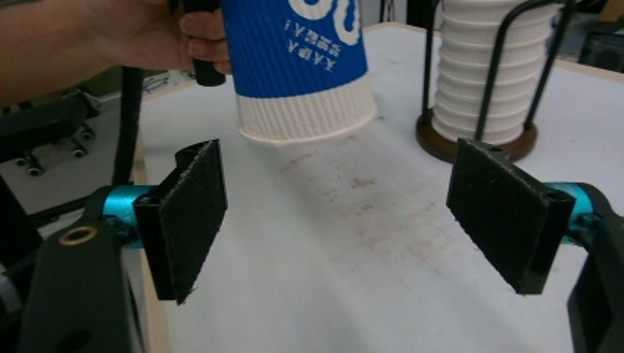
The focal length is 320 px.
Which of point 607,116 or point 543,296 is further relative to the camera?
point 607,116

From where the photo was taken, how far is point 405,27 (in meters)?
0.633

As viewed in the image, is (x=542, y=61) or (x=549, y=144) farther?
(x=549, y=144)

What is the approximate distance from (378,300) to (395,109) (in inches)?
9.70

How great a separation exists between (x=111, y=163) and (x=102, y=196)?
1.827m

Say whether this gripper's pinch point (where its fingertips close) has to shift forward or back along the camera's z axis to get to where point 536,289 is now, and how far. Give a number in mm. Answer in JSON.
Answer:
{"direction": "back", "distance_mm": 37}

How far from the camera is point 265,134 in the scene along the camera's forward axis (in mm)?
146

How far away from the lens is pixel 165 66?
25.3 centimetres

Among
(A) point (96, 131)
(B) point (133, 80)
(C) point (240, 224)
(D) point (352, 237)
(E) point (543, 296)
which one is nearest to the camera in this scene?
(E) point (543, 296)

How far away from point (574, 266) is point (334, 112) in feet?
0.592

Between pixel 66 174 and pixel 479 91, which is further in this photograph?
pixel 66 174

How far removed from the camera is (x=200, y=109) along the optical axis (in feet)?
1.495

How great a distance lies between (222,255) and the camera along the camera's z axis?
24.1 centimetres

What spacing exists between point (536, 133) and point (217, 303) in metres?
0.302

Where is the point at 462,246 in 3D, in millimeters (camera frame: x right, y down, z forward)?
(103, 48, 217)

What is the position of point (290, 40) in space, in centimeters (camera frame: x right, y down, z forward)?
(-0.8, -5.4, 12.7)

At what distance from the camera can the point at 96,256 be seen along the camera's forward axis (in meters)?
0.060

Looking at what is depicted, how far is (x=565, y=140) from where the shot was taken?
0.947 ft

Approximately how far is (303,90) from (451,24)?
0.572 feet

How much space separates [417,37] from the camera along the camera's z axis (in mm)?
575

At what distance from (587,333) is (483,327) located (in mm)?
128

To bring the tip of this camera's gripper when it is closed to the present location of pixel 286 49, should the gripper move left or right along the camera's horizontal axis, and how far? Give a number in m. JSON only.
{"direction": "left", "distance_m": 0.019}

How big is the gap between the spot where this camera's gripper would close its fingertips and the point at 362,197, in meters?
0.160

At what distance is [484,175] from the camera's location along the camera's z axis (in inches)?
3.58

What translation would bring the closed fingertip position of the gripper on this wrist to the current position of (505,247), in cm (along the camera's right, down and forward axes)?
(4.1, 1.2, -3.1)

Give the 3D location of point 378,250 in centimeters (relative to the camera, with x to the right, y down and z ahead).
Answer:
(4.7, 5.2, 22.4)

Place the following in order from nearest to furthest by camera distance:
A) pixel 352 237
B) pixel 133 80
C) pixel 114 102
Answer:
1. pixel 352 237
2. pixel 133 80
3. pixel 114 102
